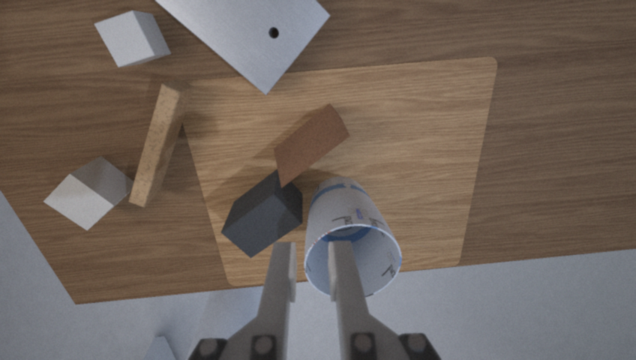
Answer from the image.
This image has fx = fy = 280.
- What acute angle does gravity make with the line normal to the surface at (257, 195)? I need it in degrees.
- about 90 deg
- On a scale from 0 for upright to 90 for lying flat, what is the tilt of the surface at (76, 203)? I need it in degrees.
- about 90 deg
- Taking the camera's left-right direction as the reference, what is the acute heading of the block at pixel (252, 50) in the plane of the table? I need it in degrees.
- about 42 deg
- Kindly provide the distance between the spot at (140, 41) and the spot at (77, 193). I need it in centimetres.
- about 13.5 centimeters
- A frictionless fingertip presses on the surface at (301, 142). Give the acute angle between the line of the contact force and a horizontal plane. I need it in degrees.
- about 17 deg
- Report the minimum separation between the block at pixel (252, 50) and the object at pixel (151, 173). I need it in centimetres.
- about 3.8 centimeters
